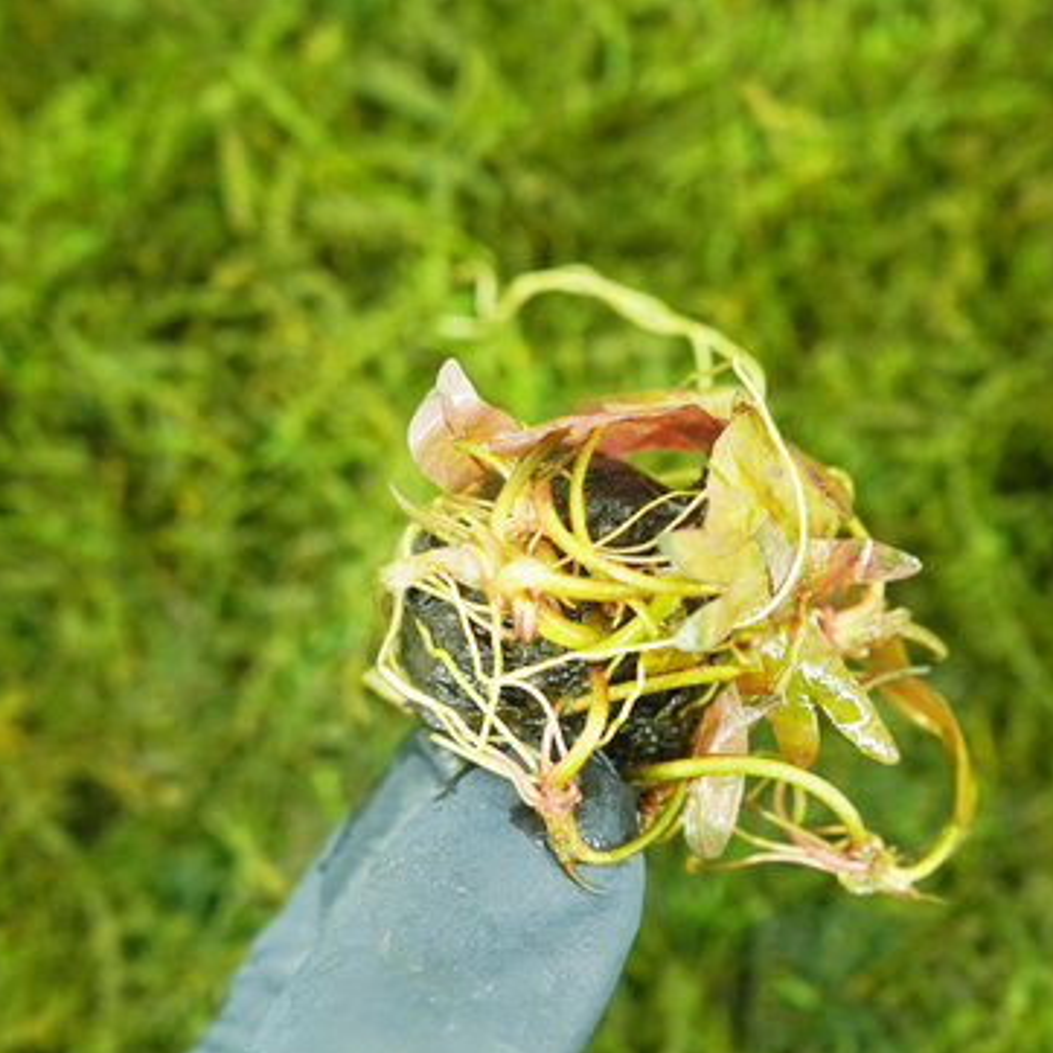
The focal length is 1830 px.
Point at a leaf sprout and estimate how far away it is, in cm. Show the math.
Position in the image: (655, 609)
Edges: (431, 397), (932, 871)
Apparent size = sqrt((932 - 431)^2 + (871 - 397)^2) = 690 px
Real size ≈ 5.3 cm
Depth = focal length * real size / apparent size = 1830 * 5.3 / 690 = 14.1 cm
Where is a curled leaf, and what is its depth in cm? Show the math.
Position in the image: (635, 423)
Edges: (495, 446), (737, 408)
Apparent size = sqrt((737 - 495)^2 + (446 - 408)^2) = 245 px
Real size ≈ 1.9 cm
Depth = focal length * real size / apparent size = 1830 * 1.9 / 245 = 14.2 cm
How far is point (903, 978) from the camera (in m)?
0.197
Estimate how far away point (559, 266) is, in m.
0.210
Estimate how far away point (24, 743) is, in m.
0.203
